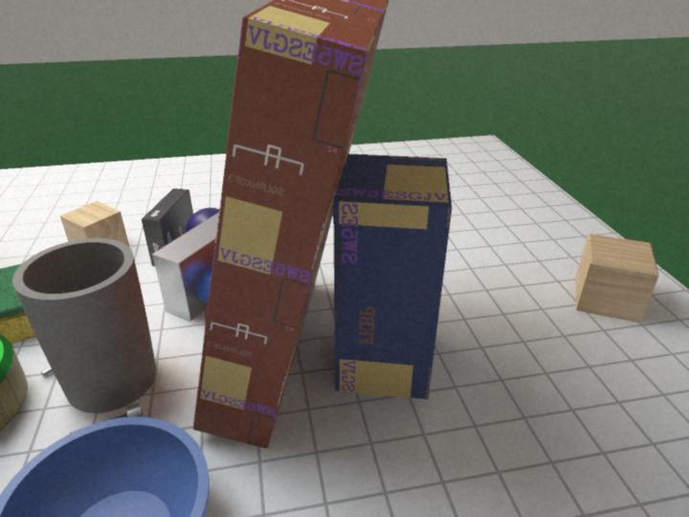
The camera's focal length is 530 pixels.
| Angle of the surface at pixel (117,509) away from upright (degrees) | 90 |
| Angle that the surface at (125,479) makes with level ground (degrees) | 43 |
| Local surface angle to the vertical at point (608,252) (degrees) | 90 |
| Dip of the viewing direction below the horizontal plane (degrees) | 33 |
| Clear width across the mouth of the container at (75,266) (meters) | 0.052 |
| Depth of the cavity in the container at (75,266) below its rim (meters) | 0.083 |
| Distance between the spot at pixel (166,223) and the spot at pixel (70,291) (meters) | 0.124 |
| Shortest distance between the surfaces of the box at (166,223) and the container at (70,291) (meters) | 0.099 |
